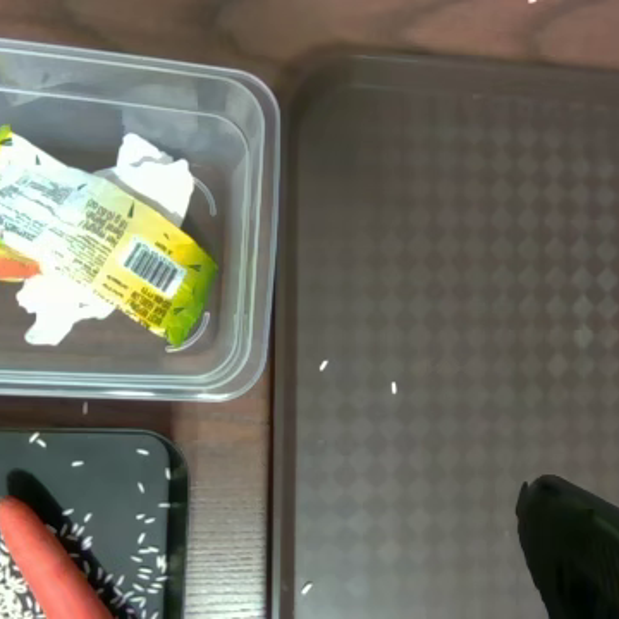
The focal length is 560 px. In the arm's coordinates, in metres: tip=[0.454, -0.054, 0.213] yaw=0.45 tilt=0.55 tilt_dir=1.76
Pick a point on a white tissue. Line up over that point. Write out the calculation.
White tissue: at (64, 303)
Spot straight below the gripper: (192, 400)
Error right in the image ≈ -0.068 m
Error up in the image ≈ 0.052 m
Image right, in the arm's axes = (cos(yaw), sin(yaw)) = (cos(0.45), sin(0.45)) = (0.900, 0.435)
Image up, in the arm's axes = (-sin(yaw), cos(yaw)) = (-0.435, 0.900)
Move = error right * image right + error up * image up = -0.068 * (0.900, 0.435) + 0.052 * (-0.435, 0.900) = (-0.084, 0.017) m
Goal = tip + move = (0.454, -0.054) + (-0.084, 0.017) = (0.370, -0.037) m
Length of the move = sqrt((-0.084)^2 + 0.017^2) = 0.086 m
Lined up already (within 0.02 m)? 0.086 >= 0.02, so no
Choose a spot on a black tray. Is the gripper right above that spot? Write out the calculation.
Black tray: at (514, 298)
Spot straight below the gripper: (192, 400)
Error right in the image ≈ 0.193 m
Error up in the image ≈ 0.061 m
Image right, in the arm's axes = (cos(yaw), sin(yaw)) = (cos(0.45), sin(0.45)) = (0.900, 0.435)
Image up, in the arm's axes = (-sin(yaw), cos(yaw)) = (-0.435, 0.900)
Move = error right * image right + error up * image up = 0.193 * (0.900, 0.435) + 0.061 * (-0.435, 0.900) = (0.147, 0.139) m
Goal = tip + move = (0.454, -0.054) + (0.147, 0.139) = (0.601, 0.085) m
Length of the move = sqrt(0.147^2 + 0.139^2) = 0.202 m
Lined up (within 0.02 m)? 0.202 >= 0.02, so no
